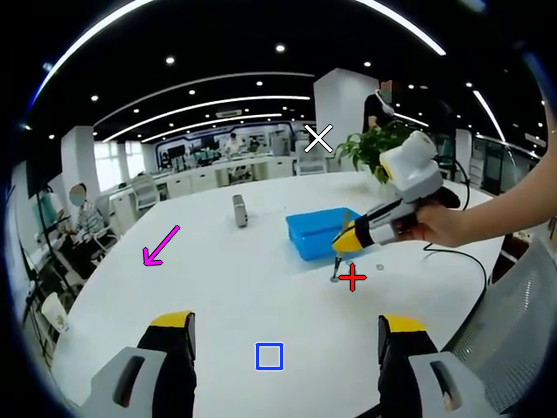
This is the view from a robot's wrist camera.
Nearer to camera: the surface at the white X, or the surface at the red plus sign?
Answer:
the surface at the red plus sign
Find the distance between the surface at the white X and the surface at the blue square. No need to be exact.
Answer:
405 cm
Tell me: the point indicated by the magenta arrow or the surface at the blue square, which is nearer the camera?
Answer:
the surface at the blue square
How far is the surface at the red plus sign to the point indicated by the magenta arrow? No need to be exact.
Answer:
47 cm
